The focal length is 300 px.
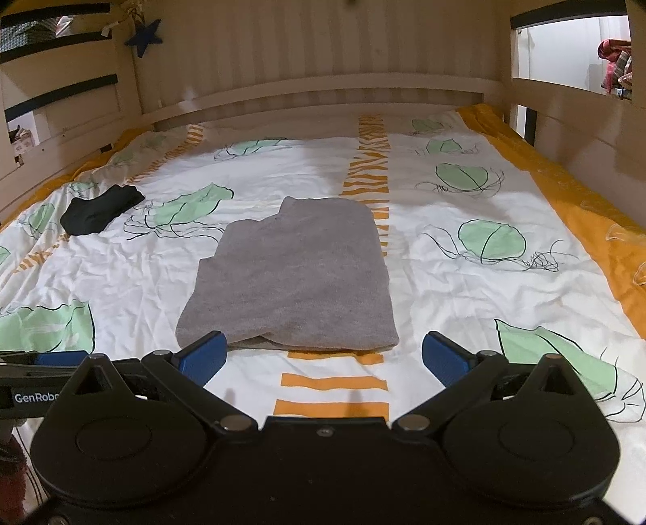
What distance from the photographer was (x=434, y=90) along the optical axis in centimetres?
108.2

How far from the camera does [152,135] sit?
4.159 feet

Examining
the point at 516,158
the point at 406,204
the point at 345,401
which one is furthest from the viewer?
the point at 516,158

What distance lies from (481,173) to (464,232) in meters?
0.263

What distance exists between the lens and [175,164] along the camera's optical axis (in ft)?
3.303

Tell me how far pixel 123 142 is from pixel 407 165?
1401 millimetres

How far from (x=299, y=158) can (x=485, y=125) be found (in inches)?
26.94

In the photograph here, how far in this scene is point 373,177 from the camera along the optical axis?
650 mm

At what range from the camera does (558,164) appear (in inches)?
23.68

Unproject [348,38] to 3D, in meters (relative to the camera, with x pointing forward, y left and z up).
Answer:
(1.029, -0.089, 0.985)

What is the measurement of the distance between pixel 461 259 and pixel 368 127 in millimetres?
834

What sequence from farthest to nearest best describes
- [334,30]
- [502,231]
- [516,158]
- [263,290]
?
[334,30] > [516,158] > [502,231] > [263,290]

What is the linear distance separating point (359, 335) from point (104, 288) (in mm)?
445

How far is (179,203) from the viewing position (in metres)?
0.713

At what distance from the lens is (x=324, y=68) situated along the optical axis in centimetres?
113.0

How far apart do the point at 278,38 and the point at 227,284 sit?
1.292 metres

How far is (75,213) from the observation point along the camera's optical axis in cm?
65.6

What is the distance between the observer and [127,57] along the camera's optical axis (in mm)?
1076

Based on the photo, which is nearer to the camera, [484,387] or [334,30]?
[484,387]

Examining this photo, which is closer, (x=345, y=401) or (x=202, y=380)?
(x=202, y=380)

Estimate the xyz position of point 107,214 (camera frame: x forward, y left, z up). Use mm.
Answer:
(663, 612, 142)

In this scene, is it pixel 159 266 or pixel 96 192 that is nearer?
pixel 159 266

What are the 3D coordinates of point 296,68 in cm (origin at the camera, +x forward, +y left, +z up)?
(114.8, 13.9, 89.2)
